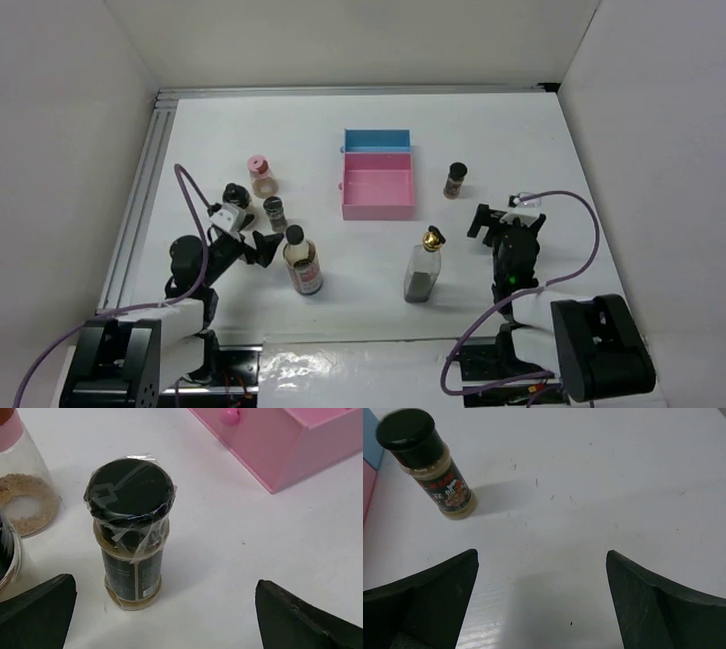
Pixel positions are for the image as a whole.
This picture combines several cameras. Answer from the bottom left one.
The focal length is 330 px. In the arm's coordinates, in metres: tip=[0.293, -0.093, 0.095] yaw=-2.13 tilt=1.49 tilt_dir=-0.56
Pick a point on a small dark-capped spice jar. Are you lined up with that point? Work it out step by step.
Small dark-capped spice jar: pixel (130, 534)
Where the gripper would land if lowered straight down: (157, 648)
Error right in the picture ≈ -0.017 m
Error up in the picture ≈ 0.023 m
Picture right, in the arm's axes = (cos(yaw), sin(yaw)) = (cos(-2.13), sin(-2.13)) = (-0.531, -0.848)
Picture up, in the arm's axes = (-sin(yaw), cos(yaw)) = (0.848, -0.531)
Move = error right × picture right + error up × picture up = -0.017 × (-0.531, -0.848) + 0.023 × (0.848, -0.531) = (0.029, 0.002) m
Goal = tip + move = (0.293, -0.093) + (0.029, 0.002) = (0.322, -0.091) m
Distance to move = √(0.029² + 0.002²) = 0.029 m
Lined up (within 0.02 m)? 0.029 ≥ 0.02, so no
